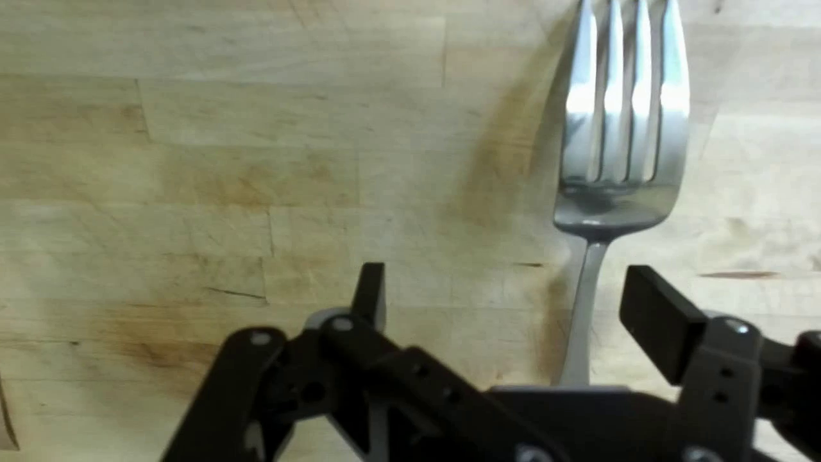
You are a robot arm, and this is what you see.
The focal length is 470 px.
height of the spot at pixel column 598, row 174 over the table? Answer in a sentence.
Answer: Its height is 0.8 inches.
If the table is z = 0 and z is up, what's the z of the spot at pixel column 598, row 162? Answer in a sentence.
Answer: It's 0.7 inches up.
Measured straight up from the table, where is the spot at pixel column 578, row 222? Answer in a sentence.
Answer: Its height is 0.7 inches.
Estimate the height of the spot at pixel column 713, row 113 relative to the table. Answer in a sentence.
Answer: Its height is 0.0 inches.
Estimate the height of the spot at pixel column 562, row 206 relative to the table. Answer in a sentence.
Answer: Its height is 0.8 inches.
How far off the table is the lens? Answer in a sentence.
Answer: It's 6.6 inches up.
